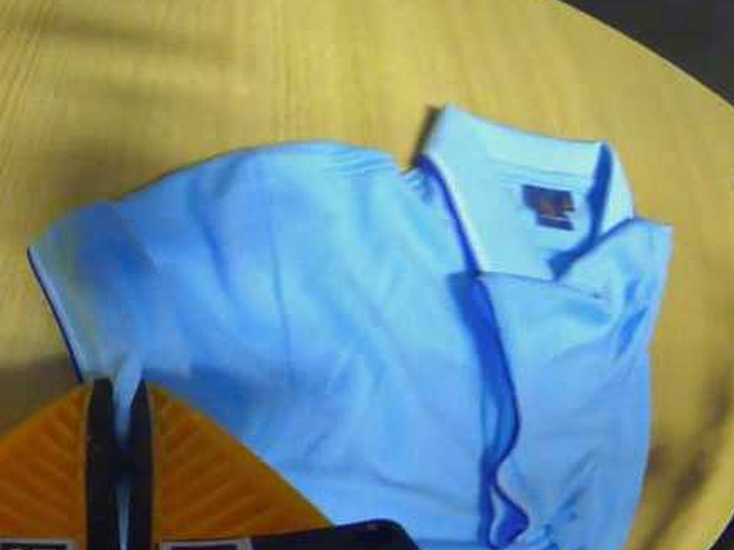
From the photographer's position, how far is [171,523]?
8.6 centimetres

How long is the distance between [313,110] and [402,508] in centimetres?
21.0

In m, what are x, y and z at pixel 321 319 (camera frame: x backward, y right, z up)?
(-0.211, -0.017, -0.019)

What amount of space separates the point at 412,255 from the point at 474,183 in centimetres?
6.0

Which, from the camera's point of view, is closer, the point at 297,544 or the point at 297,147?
the point at 297,544

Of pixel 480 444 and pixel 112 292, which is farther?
pixel 480 444

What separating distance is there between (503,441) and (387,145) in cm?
17.3

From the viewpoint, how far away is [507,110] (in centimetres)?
33.4

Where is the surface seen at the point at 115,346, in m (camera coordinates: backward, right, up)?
(-0.160, -0.078, -0.029)

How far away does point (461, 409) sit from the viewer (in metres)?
0.238

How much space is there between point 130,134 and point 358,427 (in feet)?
0.545

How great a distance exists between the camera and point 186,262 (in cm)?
18.8

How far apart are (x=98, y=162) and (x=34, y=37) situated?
83mm

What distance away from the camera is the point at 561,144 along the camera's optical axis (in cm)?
32.0

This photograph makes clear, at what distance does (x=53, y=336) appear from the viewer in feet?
0.545

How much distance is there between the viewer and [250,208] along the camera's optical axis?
0.673 ft

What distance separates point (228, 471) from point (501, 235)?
19.9 centimetres

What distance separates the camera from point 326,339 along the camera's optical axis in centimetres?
21.0

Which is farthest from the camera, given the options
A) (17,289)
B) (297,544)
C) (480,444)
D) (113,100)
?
(480,444)

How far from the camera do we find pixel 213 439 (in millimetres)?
120

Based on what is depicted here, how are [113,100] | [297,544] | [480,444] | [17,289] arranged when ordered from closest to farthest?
[297,544] < [17,289] < [113,100] < [480,444]

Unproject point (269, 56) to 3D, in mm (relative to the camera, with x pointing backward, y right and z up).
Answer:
(-251, -44, 125)

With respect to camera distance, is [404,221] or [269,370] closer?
[269,370]
